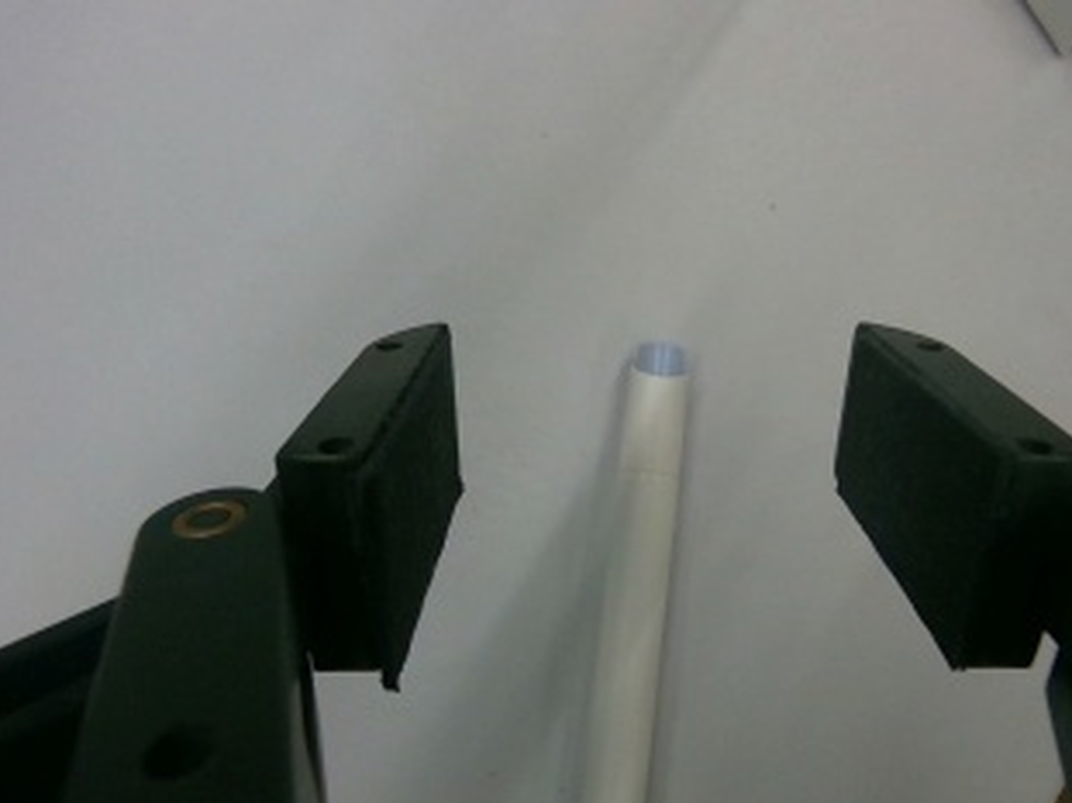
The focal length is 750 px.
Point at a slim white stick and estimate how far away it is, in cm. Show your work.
Location: (639, 539)
Edges: (606, 583), (668, 590)
Size in the image = √((668 − 606)² + (590 − 583)²) = 62 px
Real size ≈ 1.3 cm
Distance from the camera = focal length × real size / size in the image = 750 × 1.3 / 62 = 15.7 cm
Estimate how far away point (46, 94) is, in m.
0.184
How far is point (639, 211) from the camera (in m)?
0.179
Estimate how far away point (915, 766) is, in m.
0.156
